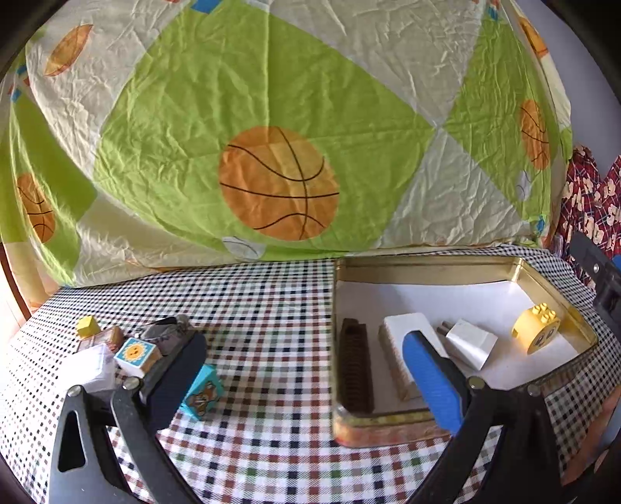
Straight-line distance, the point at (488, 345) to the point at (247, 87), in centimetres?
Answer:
Close to 38 centimetres.
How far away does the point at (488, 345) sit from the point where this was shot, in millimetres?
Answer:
Roughly 154 millimetres from the viewpoint.
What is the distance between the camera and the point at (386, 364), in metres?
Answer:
0.18 metres.
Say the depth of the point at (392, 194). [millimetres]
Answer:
The depth is 309 millimetres.
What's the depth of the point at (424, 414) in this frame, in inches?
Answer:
4 inches or so.
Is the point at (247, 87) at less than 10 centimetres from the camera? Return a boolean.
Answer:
False
